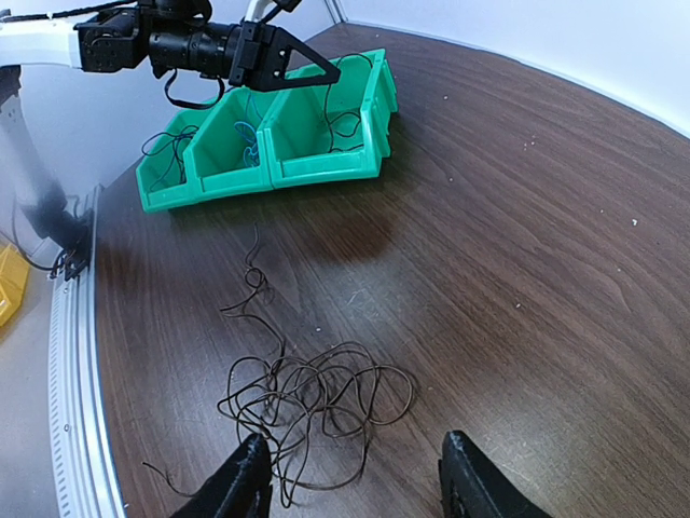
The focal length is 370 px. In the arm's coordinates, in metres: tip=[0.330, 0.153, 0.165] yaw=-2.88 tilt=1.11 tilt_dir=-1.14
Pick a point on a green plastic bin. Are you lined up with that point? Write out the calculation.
Green plastic bin: pixel (295, 135)
Going straight down, the gripper lands at: (430, 478)
Offset right in the image ≈ -0.105 m
Offset up in the image ≈ 0.361 m
Image right, in the arm's axes = (cos(yaw), sin(yaw)) = (cos(-2.88), sin(-2.88)) = (-0.966, -0.259)
Image up, in the arm's axes = (-sin(yaw), cos(yaw)) = (0.259, -0.966)
Move = offset right · image right + offset up · image up = -0.105 · (-0.966, -0.259) + 0.361 · (0.259, -0.966) = (0.195, -0.322) m
New position = tip + move = (0.330, 0.153) + (0.195, -0.322) = (0.525, -0.169) m
Distance to move = √(0.195² + (-0.322)²) = 0.376 m
Lined up (within 0.02 m)? 0.376 ≥ 0.02, so no
